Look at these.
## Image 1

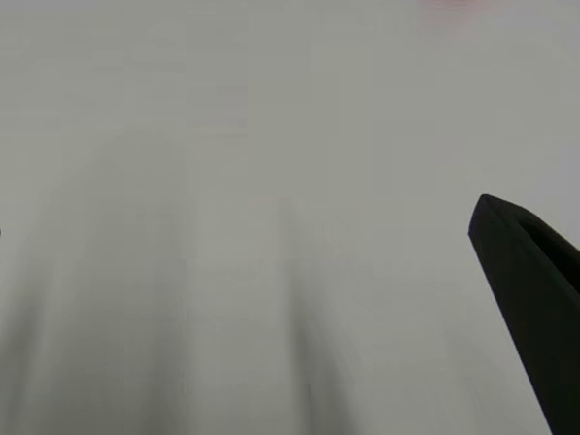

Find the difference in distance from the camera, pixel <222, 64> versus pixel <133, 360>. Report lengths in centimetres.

about 17 cm

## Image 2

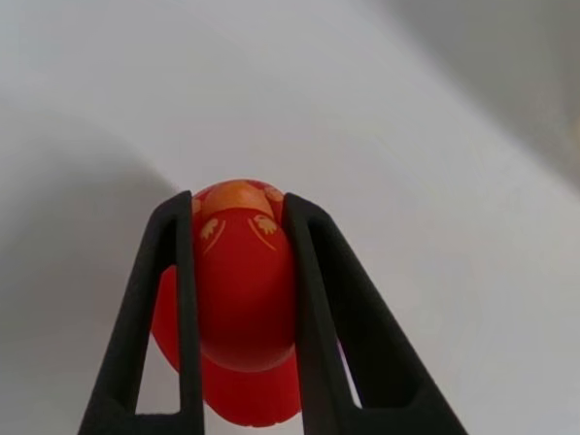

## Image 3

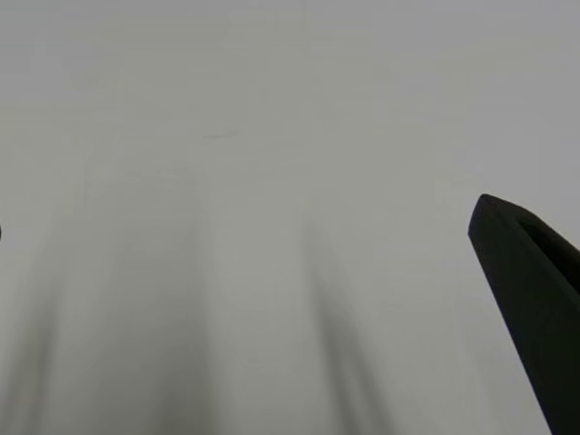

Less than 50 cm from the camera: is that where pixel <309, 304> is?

yep

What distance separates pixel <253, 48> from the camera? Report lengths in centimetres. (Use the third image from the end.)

about 40 cm

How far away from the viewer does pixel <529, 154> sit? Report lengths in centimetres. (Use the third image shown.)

about 31 cm

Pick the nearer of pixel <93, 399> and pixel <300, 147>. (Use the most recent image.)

pixel <93, 399>

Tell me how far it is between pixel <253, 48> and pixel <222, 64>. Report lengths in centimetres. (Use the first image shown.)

about 3 cm

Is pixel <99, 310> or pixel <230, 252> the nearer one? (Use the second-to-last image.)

pixel <230, 252>

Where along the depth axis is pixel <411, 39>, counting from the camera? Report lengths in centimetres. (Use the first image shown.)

about 43 cm

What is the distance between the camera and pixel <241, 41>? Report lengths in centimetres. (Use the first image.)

about 41 cm

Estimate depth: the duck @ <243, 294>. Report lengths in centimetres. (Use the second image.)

about 11 cm

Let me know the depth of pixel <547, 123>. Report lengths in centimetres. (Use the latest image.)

about 33 cm

